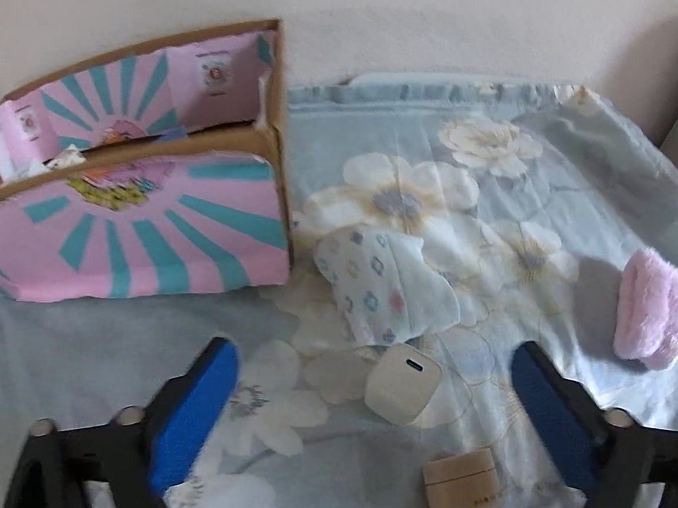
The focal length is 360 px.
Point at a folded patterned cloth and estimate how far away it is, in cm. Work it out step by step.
Pixel: (387, 284)
Opposite edges: (358, 224), (415, 338)
Size in pixels = √((415 − 358)² + (338 − 224)²) = 127 px
Real size ≈ 6.9 cm
Depth = focal length × real size ÷ size in pixels = 360 × 6.9 ÷ 127 = 19.6 cm
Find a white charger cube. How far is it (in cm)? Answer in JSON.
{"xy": [405, 390], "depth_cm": 15.2}
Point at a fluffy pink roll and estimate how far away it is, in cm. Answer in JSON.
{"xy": [650, 313], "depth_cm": 17.7}
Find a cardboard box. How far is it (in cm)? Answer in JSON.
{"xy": [113, 237], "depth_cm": 16.3}
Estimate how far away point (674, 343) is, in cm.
16.7
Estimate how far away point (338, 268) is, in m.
0.195
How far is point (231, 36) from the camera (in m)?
0.233
